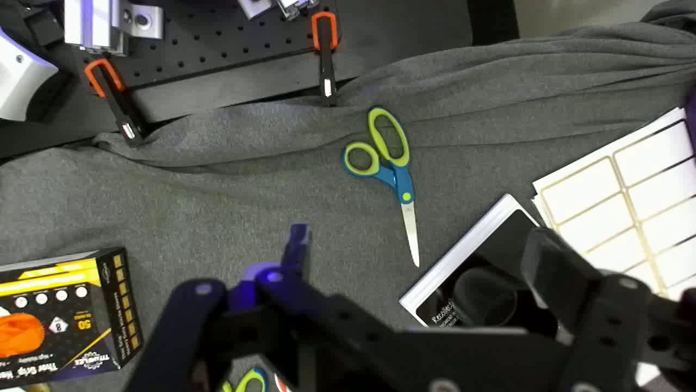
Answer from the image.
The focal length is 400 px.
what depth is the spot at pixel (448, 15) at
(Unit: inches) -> Roughly 19.1 in
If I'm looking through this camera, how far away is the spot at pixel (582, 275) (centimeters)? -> Roughly 12.6 cm
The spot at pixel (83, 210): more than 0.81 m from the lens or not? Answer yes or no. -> No
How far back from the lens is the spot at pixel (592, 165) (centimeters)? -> Roughly 51.8 cm
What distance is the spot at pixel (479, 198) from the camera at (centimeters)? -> Roughly 51.6 cm
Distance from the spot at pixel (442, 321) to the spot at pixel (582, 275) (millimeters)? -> Roughly 416 mm
